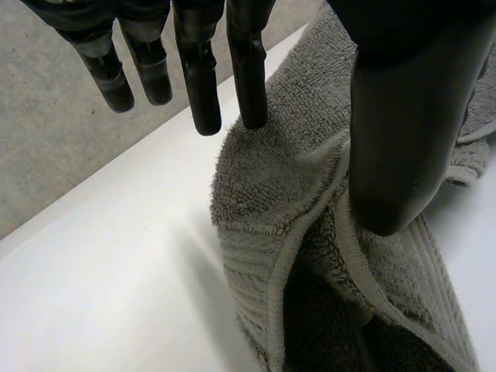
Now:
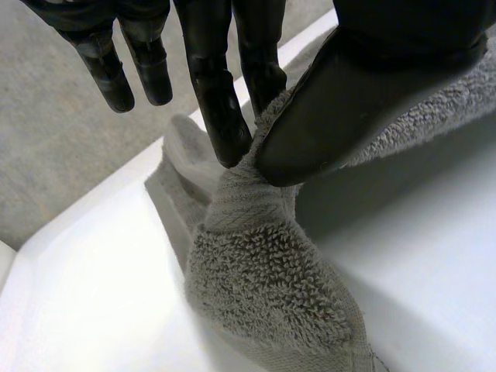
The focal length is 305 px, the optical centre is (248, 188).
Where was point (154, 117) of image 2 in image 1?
[118, 133]
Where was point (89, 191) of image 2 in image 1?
[51, 203]
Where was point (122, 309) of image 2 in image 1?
[44, 340]
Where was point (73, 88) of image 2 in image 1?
[33, 105]
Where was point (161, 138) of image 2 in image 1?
[126, 152]
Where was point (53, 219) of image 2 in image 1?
[14, 231]
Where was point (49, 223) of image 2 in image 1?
[10, 235]
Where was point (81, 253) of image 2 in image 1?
[27, 273]
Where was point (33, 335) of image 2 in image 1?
out of view
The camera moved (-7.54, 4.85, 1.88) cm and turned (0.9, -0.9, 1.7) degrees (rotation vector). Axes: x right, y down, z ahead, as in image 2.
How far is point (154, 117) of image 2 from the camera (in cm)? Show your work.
Same point in image 1: (118, 133)
Lens distortion: small
Corrected for the turn = (118, 133) rotated by (-0.9, 0.9, -1.7) degrees = (122, 142)
Parallax in x = 122 - 154 = -32 px
Pixels from centre = 122 - 248 = -126 px
Depth = (focal length * move right - pixels from centre * move ahead) / parallax = (305 * (-7.54) - (-126) * 1.88) / (-32) = (-2299.7 - (-236.88)) / (-32) = -2062.82 / (-32) = 64.5 cm
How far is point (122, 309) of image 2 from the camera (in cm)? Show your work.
Same point in image 1: (44, 340)
Lens distortion: small
Corrected for the turn = (44, 340) rotated by (-0.9, 0.9, -1.7) degrees = (54, 350)
Parallax in x = 54 - 122 = -68 px
Pixels from centre = 54 - 248 = -194 px
Depth = (focal length * move right - pixels from centre * move ahead) / parallax = (305 * (-7.54) - (-194) * 1.88) / (-68) = (-2299.7 - (-364.72)) / (-68) = -1934.98 / (-68) = 28.5 cm
